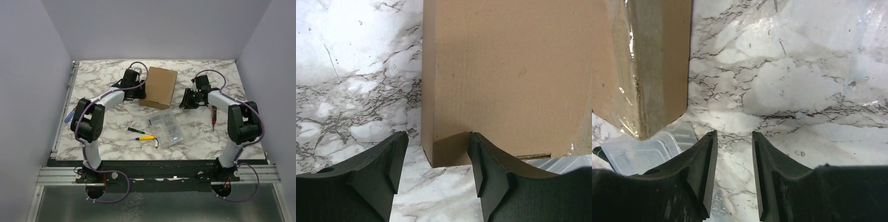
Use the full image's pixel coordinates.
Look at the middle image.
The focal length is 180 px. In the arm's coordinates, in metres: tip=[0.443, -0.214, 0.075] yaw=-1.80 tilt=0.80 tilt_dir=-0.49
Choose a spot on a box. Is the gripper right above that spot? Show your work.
Box: at (504, 74)
Going straight down, the gripper lands at: (437, 136)
Error right in the image ~ 0.054 m
Error up in the image ~ 0.050 m
Image right, in the arm's axes = (cos(yaw), sin(yaw)) = (cos(-1.80), sin(-1.80)) = (-0.227, -0.974)
Image up, in the arm's axes = (-sin(yaw), cos(yaw)) = (0.974, -0.227)
Move = error right * image right + error up * image up = 0.054 * (-0.227, -0.974) + 0.050 * (0.974, -0.227) = (0.036, -0.064) m
New position = tip + move = (0.443, -0.214) + (0.036, -0.064) = (0.479, -0.278) m
Length of the move = sqrt(0.036**2 + (-0.064)**2) = 0.073 m
Lined up (within 0.02 m)? 0.073 >= 0.02, so no
